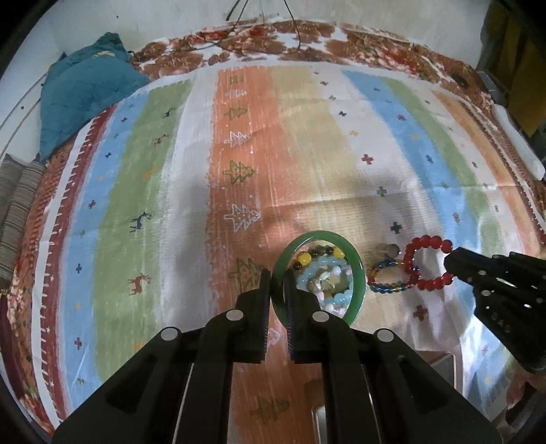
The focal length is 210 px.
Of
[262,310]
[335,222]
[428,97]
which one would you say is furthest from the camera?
[428,97]

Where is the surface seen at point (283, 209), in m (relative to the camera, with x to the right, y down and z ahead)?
(0.008, -0.019, 0.251)

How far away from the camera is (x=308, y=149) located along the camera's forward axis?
0.961ft

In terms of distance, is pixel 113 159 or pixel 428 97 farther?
pixel 428 97

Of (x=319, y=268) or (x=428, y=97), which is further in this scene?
(x=428, y=97)

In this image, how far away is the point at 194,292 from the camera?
203mm

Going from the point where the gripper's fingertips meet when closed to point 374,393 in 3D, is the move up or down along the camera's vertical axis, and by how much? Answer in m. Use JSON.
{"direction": "down", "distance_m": 0.024}

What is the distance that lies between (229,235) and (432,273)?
26.3 centimetres

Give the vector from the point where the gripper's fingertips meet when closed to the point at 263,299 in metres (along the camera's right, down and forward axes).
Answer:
(-0.006, -0.001, -0.039)

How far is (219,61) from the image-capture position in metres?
0.434

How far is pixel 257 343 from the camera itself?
0.068 meters

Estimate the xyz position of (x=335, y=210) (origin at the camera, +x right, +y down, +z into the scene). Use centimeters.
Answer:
(7.3, -1.8, 25.1)

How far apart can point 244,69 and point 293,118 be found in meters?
0.235

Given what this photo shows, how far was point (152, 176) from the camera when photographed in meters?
0.270

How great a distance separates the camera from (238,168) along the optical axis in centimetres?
27.4

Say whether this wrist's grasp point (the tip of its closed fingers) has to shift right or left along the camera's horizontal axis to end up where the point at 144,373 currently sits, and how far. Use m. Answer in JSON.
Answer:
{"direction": "left", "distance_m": 0.042}

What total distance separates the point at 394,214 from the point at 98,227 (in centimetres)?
43.1

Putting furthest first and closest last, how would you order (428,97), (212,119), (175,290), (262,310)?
(428,97)
(212,119)
(175,290)
(262,310)

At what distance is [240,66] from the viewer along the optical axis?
1.359 feet

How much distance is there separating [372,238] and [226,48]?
0.653 metres

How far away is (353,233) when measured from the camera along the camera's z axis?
0.786 ft

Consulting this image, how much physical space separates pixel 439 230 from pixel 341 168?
0.175 m

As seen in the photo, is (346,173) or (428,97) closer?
(346,173)

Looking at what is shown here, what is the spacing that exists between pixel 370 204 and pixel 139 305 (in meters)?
0.314

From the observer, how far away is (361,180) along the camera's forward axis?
10.69 inches

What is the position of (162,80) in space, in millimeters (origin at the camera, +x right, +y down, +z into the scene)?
(-307, -392, 403)

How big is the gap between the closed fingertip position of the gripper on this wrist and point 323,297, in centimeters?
8.4
